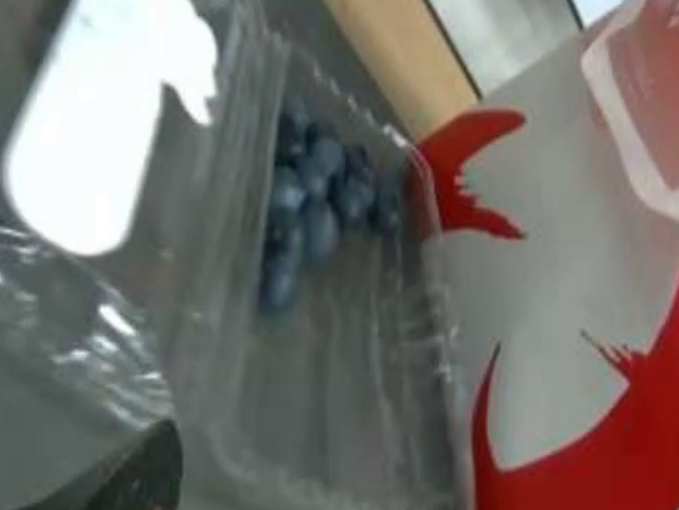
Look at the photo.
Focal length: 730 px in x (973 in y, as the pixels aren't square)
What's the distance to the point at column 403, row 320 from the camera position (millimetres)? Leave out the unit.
419
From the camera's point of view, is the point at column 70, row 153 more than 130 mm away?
Yes
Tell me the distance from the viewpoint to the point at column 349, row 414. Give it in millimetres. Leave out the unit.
330
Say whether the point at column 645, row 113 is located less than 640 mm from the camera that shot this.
Yes
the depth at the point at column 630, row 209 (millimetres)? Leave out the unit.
345
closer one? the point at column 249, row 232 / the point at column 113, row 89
point at column 113, row 89
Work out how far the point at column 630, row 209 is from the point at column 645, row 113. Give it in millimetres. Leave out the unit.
35
